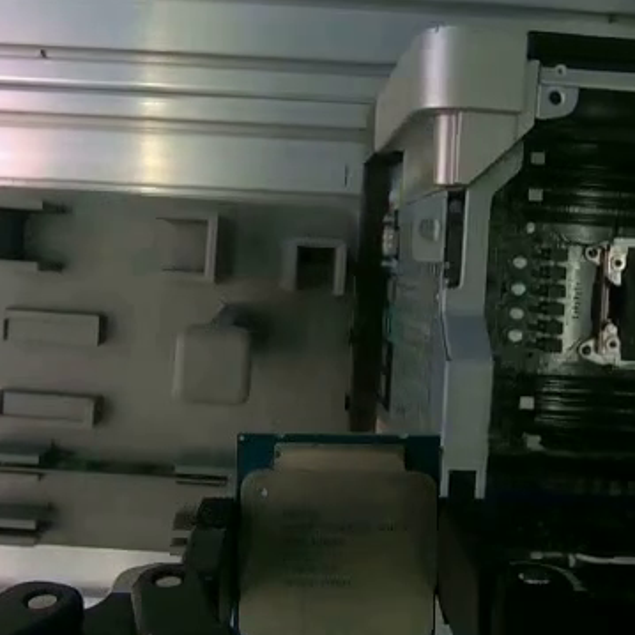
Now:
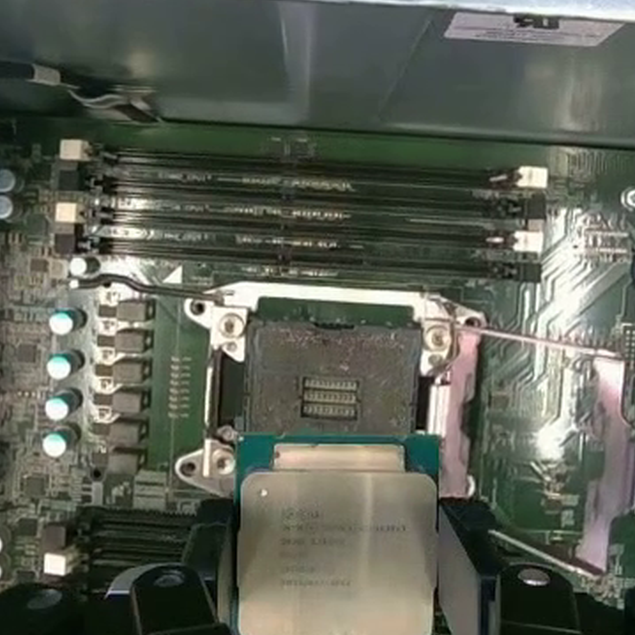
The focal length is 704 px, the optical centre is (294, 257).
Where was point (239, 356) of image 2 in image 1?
[617, 282]
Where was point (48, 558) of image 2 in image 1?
[524, 398]
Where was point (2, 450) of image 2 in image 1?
hidden
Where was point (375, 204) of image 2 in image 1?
out of view
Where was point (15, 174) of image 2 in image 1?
hidden
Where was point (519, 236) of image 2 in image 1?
out of view
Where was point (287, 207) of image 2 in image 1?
out of view
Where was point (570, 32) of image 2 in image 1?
out of view
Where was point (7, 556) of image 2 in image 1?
hidden
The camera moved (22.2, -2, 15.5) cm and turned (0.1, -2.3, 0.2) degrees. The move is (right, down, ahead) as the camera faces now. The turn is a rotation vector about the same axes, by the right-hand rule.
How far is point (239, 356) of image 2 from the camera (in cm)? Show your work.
Match in image 1: (617, 282)
Lens distortion: small
Without the rotation = (617, 282) rotated by (-0.1, 2.3, -0.2) degrees = (652, 283)
Shift in x = 652 − 239 = 413 px
Pixels from centre = 652 − 294 = 358 px
Depth = (focal length × move right − pixels from centre × move ahead) ÷ shift = (704 × 22.2 − 358 × 15.5) ÷ 413 = (15628.8 − 5549) ÷ 413 = 10079.8 ÷ 413 = 24.4 cm
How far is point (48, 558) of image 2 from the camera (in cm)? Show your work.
Match in image 1: (524, 398)
Lens distortion: small
Without the rotation = (524, 398) rotated by (-0.1, 2.3, -0.2) degrees = (556, 400)
Shift in x = 556 − 48 = 508 px
Pixels from centre = 556 − 294 = 262 px
Depth = (focal length × move right − pixels from centre × move ahead) ÷ shift = (704 × 22.2 − 262 × 15.5) ÷ 508 = (15628.8 − 4061) ÷ 508 = 11567.8 ÷ 508 = 22.8 cm
